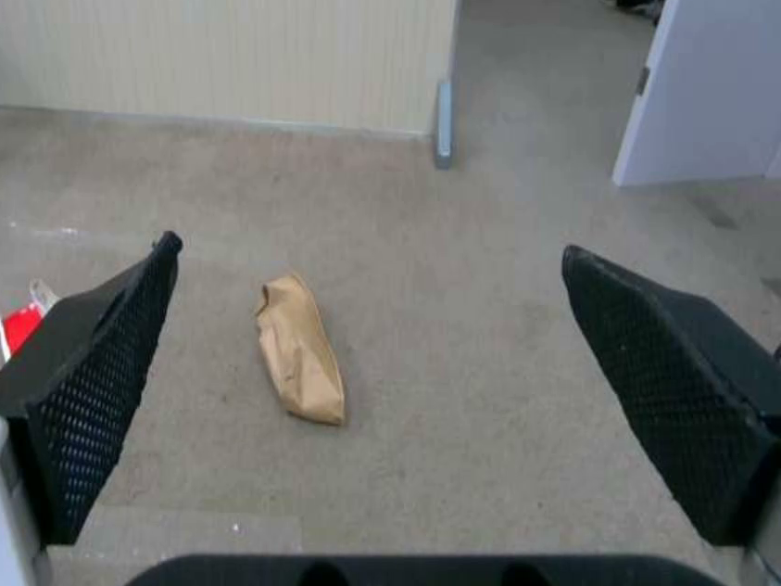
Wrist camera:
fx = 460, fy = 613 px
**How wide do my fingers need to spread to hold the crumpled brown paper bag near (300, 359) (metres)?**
About 0.084 metres, judging by the image.

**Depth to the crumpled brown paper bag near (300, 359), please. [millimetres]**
Looks like 559 millimetres.

